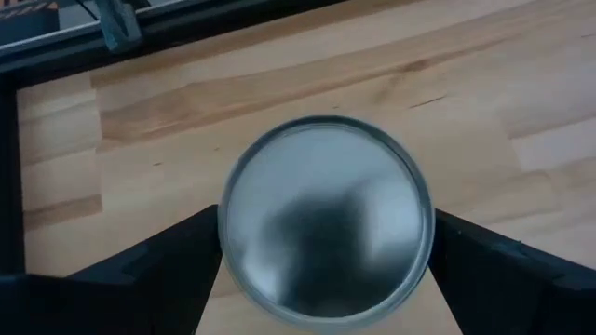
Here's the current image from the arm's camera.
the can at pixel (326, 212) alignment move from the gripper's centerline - 0.00 metres to the left and 0.01 metres up
